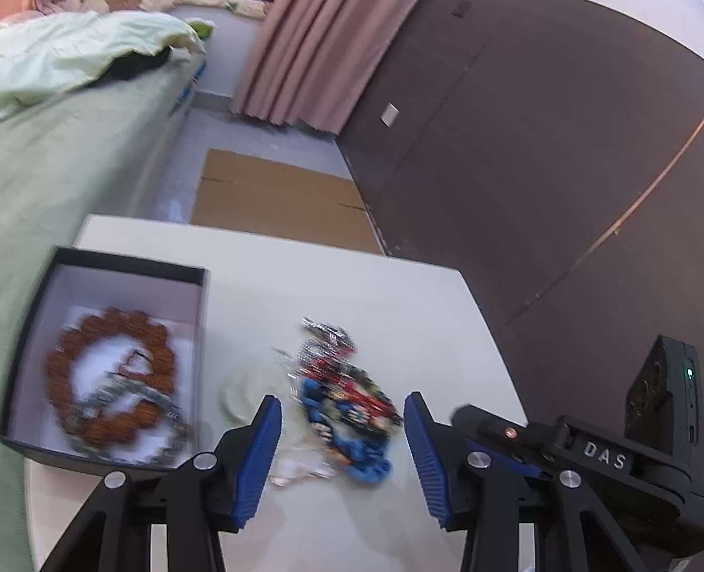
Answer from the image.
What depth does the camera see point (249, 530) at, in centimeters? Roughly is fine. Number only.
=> 14
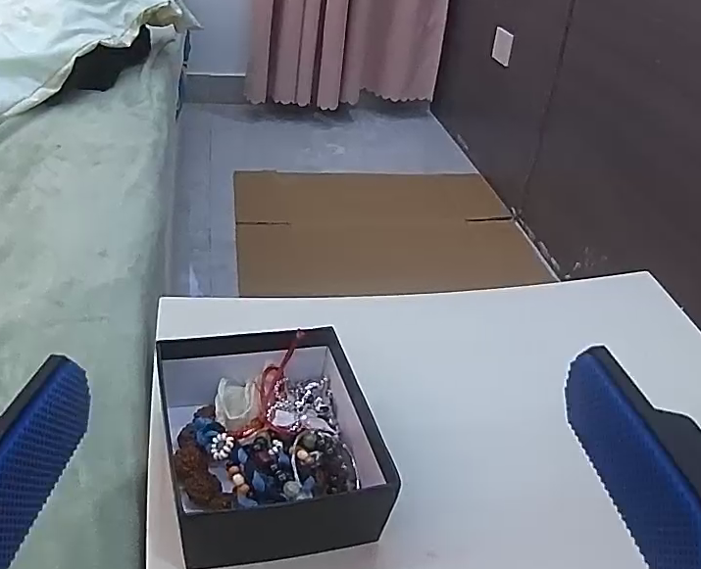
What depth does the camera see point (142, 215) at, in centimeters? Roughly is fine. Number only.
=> 55
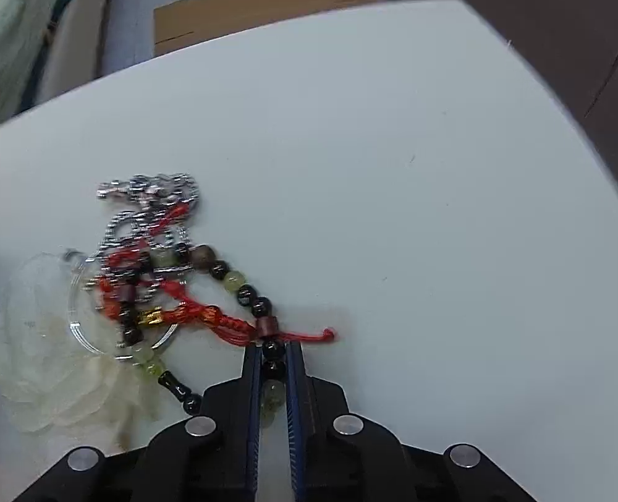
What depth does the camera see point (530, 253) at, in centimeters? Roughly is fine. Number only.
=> 14
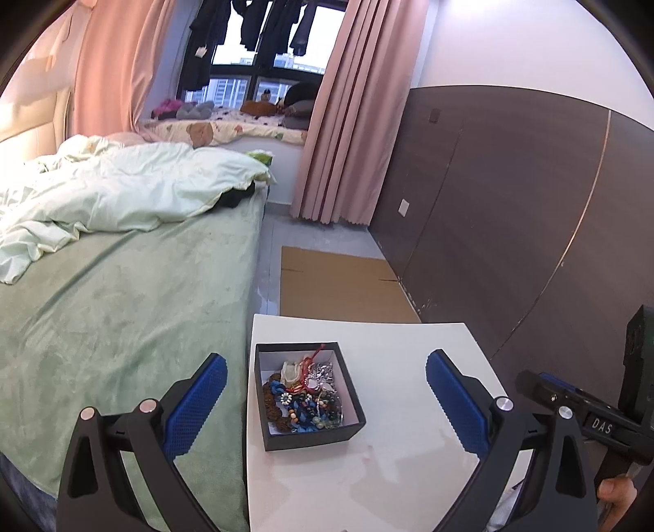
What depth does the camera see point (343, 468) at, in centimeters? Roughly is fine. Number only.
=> 23
